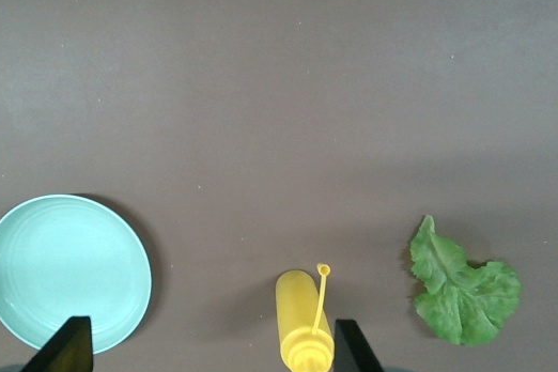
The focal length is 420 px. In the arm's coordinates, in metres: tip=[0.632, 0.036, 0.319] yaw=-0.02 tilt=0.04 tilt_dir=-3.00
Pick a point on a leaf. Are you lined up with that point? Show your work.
Leaf: at (468, 301)
Going straight down, the gripper lands at: (242, 196)
Offset right in the image: about 0.264 m
Offset up in the image: about -0.125 m
Image right, in the arm's axes = (cos(yaw), sin(yaw)) = (cos(-0.02), sin(-0.02)) = (1.000, -0.020)
Image up, in the arm's axes = (-sin(yaw), cos(yaw)) = (0.020, 1.000)
Move = offset right * image right + offset up * image up = 0.264 * (1.000, -0.020) + (-0.125) * (0.020, 1.000) = (0.262, -0.130) m
Target = tip + move = (0.632, 0.036) + (0.262, -0.130) = (0.894, -0.094) m
Distance to move = sqrt(0.262^2 + (-0.130)^2) = 0.292 m
Lined up (within 0.02 m)? 0.292 >= 0.02, so no
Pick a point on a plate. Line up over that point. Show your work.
Plate: at (62, 257)
Going straight down, the gripper lands at: (242, 196)
Offset right in the image: about -0.216 m
Offset up in the image: about -0.073 m
Image right, in the arm's axes = (cos(yaw), sin(yaw)) = (cos(-0.02), sin(-0.02)) = (1.000, -0.020)
Image up, in the arm's axes = (-sin(yaw), cos(yaw)) = (0.020, 1.000)
Move = offset right * image right + offset up * image up = -0.216 * (1.000, -0.020) + (-0.073) * (0.020, 1.000) = (-0.217, -0.069) m
Target = tip + move = (0.632, 0.036) + (-0.217, -0.069) = (0.415, -0.033) m
Distance to move = sqrt((-0.217)^2 + (-0.069)^2) = 0.228 m
Lined up before the move (within 0.02 m)? 0.228 >= 0.02, so no
